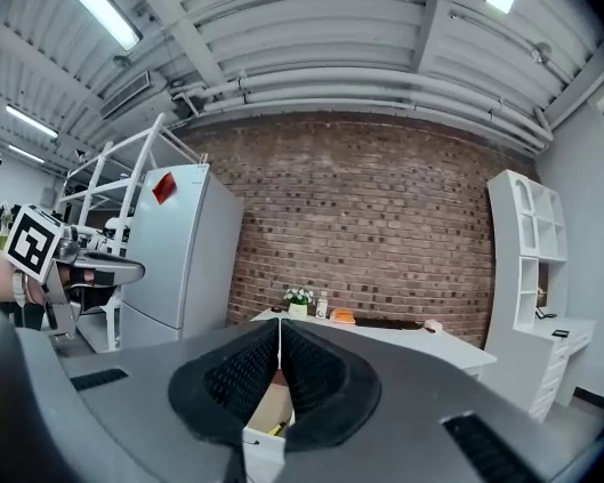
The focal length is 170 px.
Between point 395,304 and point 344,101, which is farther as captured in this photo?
point 344,101

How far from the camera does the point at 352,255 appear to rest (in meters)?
1.21

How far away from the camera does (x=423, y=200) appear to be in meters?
1.20

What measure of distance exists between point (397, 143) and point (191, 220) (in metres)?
1.65

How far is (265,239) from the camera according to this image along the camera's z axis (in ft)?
4.26

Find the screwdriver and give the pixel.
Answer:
[274, 429]

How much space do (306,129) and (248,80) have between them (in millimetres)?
668

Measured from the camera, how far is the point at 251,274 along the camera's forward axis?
126.9 cm

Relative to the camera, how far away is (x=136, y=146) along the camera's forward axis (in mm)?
938

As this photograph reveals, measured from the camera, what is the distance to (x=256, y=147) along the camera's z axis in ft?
4.73

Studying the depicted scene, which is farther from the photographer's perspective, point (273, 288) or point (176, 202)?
point (273, 288)

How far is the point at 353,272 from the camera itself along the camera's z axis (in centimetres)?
118.9

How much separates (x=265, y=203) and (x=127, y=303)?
1.18m

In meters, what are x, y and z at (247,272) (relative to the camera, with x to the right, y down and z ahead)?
(-0.418, 0.240, 1.277)

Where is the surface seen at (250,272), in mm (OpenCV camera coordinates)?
(-389, 238, 1273)

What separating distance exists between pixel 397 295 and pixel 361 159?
1066 millimetres

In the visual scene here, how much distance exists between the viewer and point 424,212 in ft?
3.89

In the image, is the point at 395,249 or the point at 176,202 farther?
the point at 395,249
